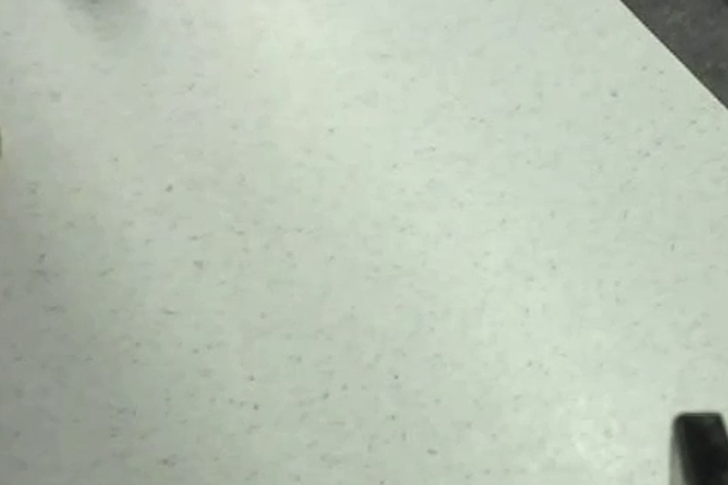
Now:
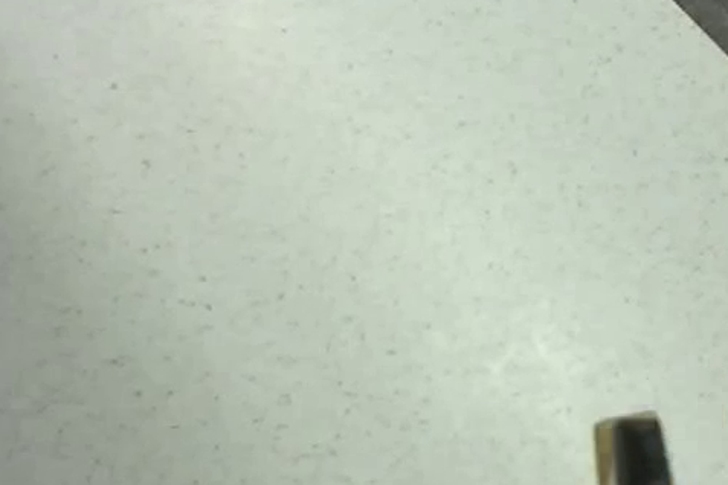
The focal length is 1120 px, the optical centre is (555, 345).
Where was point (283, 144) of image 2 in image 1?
[330, 243]
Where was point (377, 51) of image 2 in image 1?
[422, 149]
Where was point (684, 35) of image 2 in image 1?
[722, 128]
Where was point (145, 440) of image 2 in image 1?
out of view
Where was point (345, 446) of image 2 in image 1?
out of view
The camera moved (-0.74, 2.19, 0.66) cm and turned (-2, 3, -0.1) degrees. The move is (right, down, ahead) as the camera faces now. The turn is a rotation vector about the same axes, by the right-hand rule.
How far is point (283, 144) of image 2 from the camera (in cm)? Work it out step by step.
In image 1: (330, 243)
Lens distortion: small
Corrected for the turn = (330, 243) rotated by (2, -3, 0.1) degrees = (268, 202)
Parallax in y = 202 − 144 = 58 px
Pixels from centre = 202 − 345 = -143 px
Depth = (focal length × move down − pixels from centre × move ahead) ÷ parallax = (1120 × 2.19 − (-143) × 0.66) ÷ 58 = (2452.8 − (-94.38)) ÷ 58 = 2547.18 ÷ 58 = 43.9 cm
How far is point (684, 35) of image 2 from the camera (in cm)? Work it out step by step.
In image 1: (722, 128)
Lens distortion: small
Corrected for the turn = (722, 128) rotated by (2, -3, 0.1) degrees = (664, 89)
Parallax in y = 89 − 35 = 54 px
Pixels from centre = 89 − 345 = -256 px
Depth = (focal length × move down − pixels from centre × move ahead) ÷ parallax = (1120 × 2.19 − (-256) × 0.66) ÷ 54 = (2452.8 − (-168.96)) ÷ 54 = 2621.76 ÷ 54 = 48.6 cm
